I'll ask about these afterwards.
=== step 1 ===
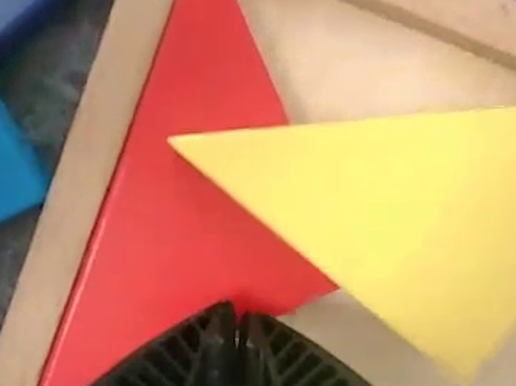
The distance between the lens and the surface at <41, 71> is 13.2cm.
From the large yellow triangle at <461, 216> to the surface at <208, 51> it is 5.9cm.
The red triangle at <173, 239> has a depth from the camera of 12.9cm.
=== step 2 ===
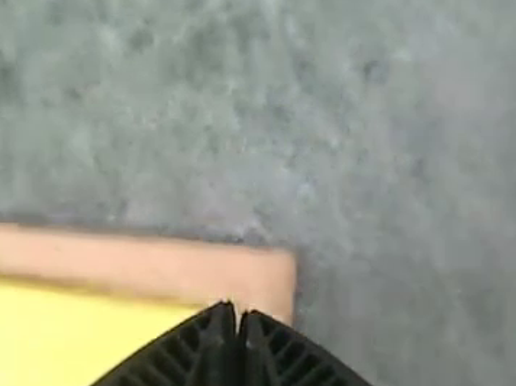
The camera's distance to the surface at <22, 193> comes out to 15.8cm.
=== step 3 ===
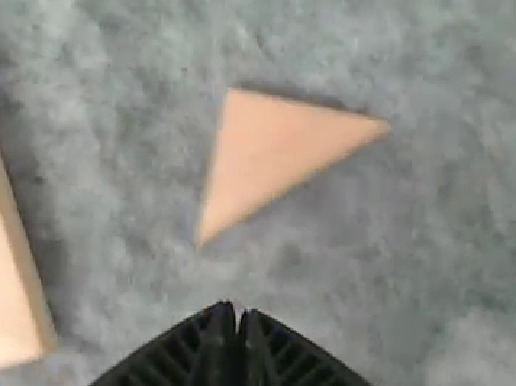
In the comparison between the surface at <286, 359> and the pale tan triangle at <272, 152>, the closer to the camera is the surface at <286, 359>.
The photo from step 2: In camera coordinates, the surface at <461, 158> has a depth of 16.2cm.
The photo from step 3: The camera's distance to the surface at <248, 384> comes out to 11.6cm.
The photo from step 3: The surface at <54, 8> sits 14.4cm from the camera.
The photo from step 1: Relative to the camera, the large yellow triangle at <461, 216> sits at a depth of 12.8cm.
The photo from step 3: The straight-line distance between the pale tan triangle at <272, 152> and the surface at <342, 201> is 2.0cm.
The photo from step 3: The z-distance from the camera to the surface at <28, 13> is 14.4cm.
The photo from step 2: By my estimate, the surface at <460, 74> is 16.3cm from the camera.
